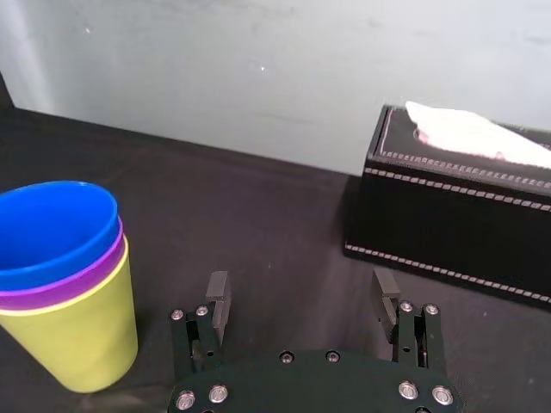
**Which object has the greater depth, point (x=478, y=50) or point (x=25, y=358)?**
point (x=478, y=50)

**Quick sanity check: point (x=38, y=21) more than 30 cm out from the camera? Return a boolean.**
true

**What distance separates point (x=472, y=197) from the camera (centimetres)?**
22.4 cm

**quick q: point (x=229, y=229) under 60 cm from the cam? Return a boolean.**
true

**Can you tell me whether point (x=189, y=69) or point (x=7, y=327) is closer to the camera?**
point (x=7, y=327)

